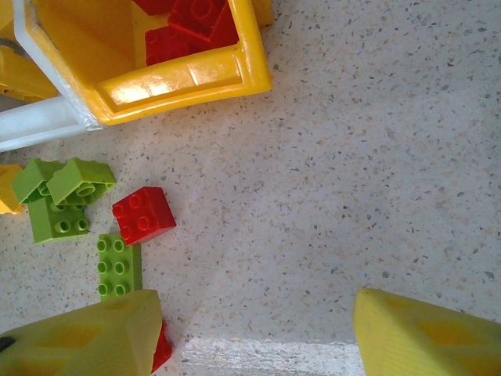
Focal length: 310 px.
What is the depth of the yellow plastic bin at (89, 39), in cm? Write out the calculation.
Actual size ≈ 13.2 cm
Edges: (36, 62), (266, 62)
Apparent size = 266 - 36 = 230 px
Distance = focal length * actual size / apparent size = 310 * 13.2 / 230 = 17.8 cm
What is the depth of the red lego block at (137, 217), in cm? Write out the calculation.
Actual size ≈ 3.6 cm
Edges: (119, 226), (167, 203)
Apparent size = sqrt((167 - 119)^2 + (226 - 203)^2) = 53 px
Distance = focal length * actual size / apparent size = 310 * 3.6 / 53 = 21.1 cm
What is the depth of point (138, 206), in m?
0.20
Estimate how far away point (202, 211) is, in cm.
21.4
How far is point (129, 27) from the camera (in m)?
0.23
